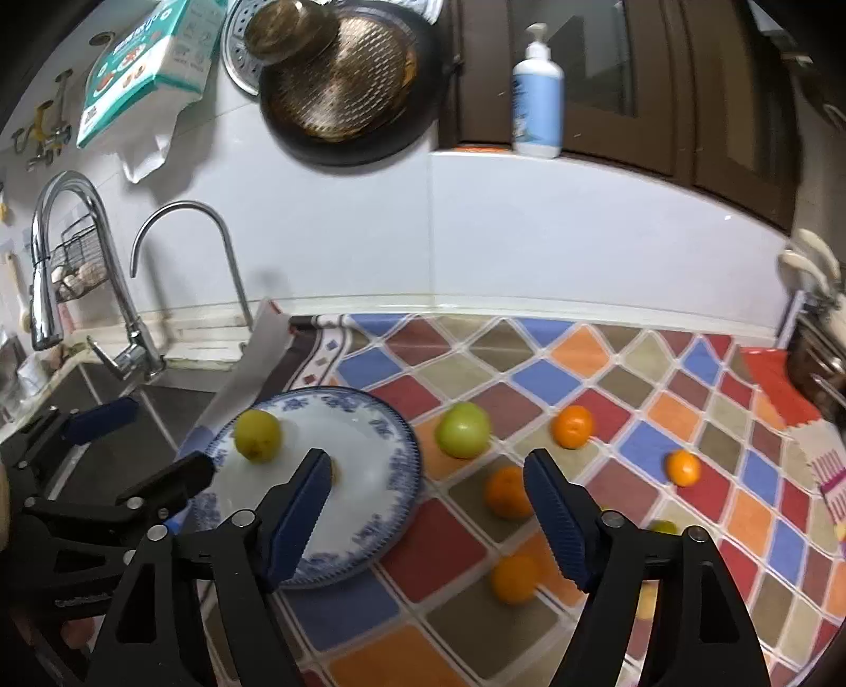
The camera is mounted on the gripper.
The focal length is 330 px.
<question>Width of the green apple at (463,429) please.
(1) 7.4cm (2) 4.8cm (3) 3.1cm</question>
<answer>(2) 4.8cm</answer>
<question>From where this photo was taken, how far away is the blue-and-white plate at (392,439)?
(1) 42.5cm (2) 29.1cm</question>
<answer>(2) 29.1cm</answer>
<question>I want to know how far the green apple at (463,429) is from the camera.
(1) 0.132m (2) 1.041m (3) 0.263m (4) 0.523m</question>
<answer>(3) 0.263m</answer>
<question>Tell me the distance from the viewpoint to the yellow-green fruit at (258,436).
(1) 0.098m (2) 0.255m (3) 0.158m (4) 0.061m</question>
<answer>(2) 0.255m</answer>
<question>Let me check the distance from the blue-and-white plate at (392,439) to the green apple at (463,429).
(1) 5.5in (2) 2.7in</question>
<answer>(2) 2.7in</answer>
